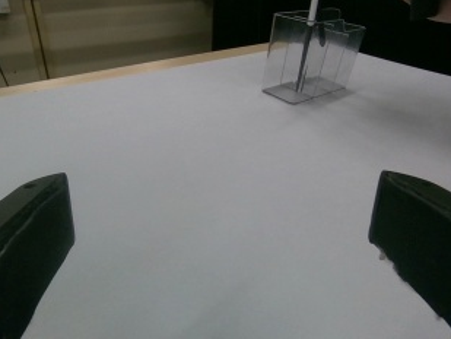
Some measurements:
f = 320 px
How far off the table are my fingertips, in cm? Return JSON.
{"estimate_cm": 9.5}
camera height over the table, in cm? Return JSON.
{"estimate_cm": 16.6}
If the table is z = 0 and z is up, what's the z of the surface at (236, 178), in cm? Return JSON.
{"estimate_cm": 0.0}
